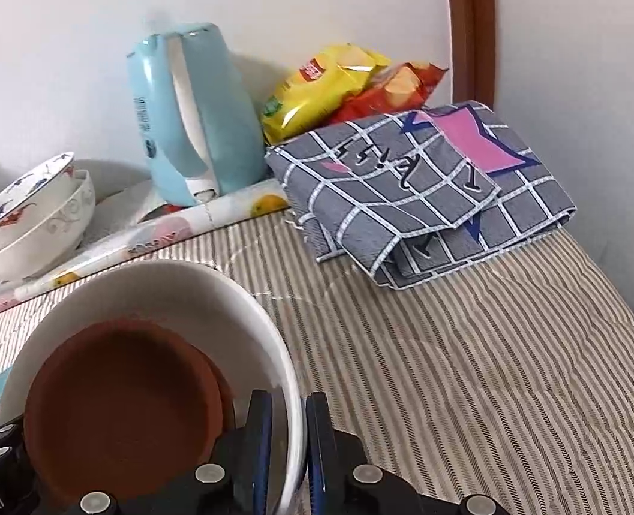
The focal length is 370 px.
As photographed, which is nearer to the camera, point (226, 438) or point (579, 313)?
point (226, 438)

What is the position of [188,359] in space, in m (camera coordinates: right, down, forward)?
(-0.043, 0.033, 0.115)

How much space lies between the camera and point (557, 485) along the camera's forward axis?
0.551 ft

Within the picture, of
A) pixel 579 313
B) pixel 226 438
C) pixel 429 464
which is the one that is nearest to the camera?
pixel 226 438

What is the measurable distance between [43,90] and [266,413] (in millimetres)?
547

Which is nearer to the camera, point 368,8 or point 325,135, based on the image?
point 325,135

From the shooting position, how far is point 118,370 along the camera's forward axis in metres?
0.114

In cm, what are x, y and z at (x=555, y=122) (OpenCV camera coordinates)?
(33.9, -20.3, 42.3)

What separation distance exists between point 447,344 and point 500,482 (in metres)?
0.110

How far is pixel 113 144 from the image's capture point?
47.2 centimetres

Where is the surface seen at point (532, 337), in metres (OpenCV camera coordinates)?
(0.171, 0.057, 0.251)

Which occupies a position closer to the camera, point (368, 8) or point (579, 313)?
point (579, 313)

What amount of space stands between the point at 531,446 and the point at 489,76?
55.5 cm

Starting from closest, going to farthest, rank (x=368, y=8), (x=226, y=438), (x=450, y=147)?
(x=226, y=438), (x=450, y=147), (x=368, y=8)

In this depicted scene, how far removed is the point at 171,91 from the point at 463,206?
0.920 ft

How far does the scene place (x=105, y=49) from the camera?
385 mm

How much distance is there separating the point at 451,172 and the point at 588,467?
284 mm

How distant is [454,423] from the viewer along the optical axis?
0.704 feet

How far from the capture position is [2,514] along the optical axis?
0.050 meters

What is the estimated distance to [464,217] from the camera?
31.5 cm

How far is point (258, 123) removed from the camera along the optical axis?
42.1 centimetres

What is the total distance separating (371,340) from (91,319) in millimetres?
197

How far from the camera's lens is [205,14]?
406 mm
